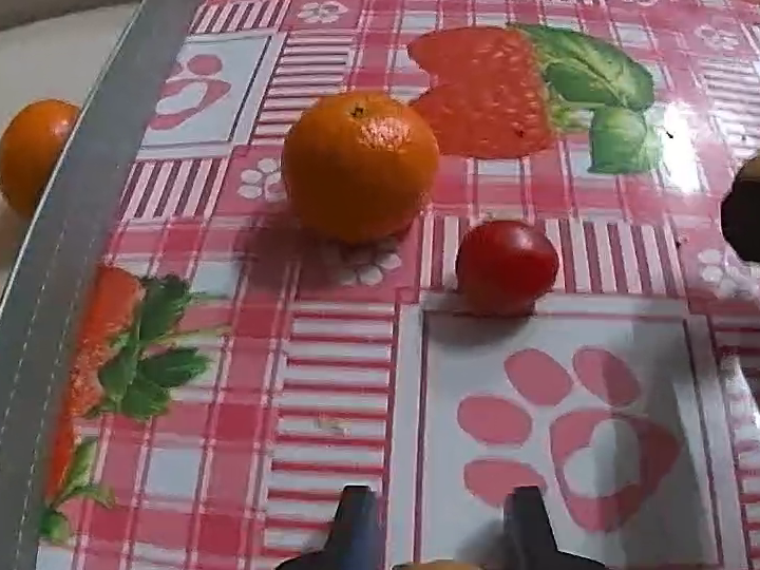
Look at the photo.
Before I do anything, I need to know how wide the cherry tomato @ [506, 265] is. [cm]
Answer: 2.4
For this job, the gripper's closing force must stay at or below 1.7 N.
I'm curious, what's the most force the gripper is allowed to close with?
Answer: The gripper may close with at most 1.7 N of force.
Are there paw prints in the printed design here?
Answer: Yes, the printed design includes paw prints.
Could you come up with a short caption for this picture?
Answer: An orange fruit and a small, shiny red one sit on a cheerful pink patterned surface in front of a gripper.
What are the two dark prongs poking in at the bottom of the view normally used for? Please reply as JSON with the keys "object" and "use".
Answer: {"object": "gripper fingers", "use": "grasping and holding objects"}
